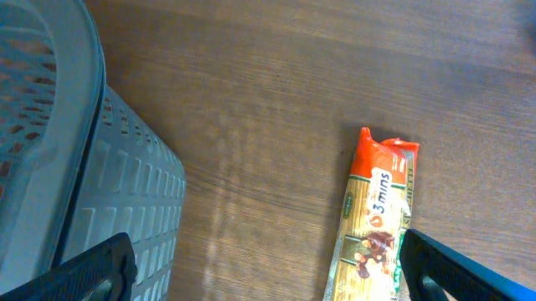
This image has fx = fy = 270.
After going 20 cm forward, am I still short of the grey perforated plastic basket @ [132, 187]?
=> No
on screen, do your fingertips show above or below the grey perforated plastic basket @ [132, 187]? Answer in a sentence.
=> In the 2D image, the fingertips are below the grey perforated plastic basket @ [132, 187].
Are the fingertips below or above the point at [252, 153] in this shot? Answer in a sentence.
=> In the shot, the fingertips are below the point at [252, 153].
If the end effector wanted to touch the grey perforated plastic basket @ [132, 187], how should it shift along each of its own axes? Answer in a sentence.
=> The fingertips will meet the grey perforated plastic basket @ [132, 187] after a gripper-frame move of 10.0 cm to the left, 4.0 cm down and 9.7 cm forward.
